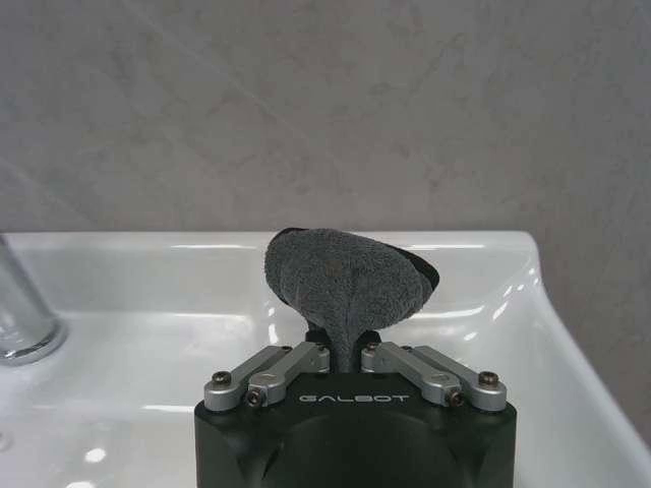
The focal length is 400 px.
depth of the spot at pixel <27, 70>:
10.7 inches
the spot at pixel <27, 70> distance from the spot at pixel <340, 153>:
8.8 inches
the spot at pixel <251, 312> → the spot at pixel <222, 217> length:
3.3 inches
